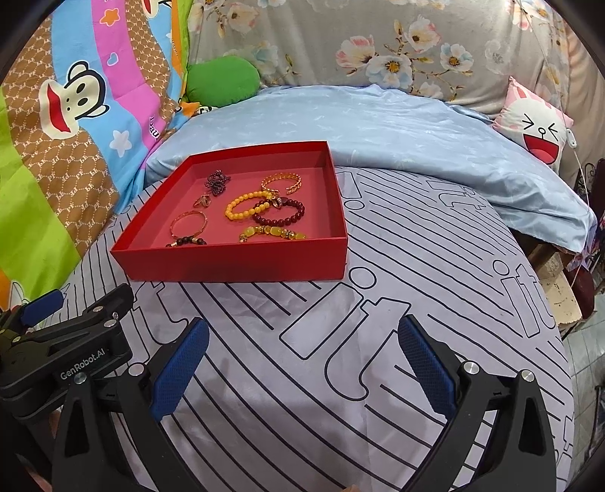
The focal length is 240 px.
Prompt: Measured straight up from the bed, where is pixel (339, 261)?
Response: ~27 mm

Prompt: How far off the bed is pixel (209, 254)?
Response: ~41 mm

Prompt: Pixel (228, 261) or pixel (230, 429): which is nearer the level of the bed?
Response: pixel (230, 429)

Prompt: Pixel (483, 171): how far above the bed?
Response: ~23 mm

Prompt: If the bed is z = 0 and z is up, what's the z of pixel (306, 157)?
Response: ~20 mm

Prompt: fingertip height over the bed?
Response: ~50 mm

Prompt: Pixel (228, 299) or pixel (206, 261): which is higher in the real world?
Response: pixel (206, 261)

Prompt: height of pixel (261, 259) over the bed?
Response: ~33 mm

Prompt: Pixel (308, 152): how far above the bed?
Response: ~29 mm

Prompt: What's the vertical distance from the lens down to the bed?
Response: ~168 mm

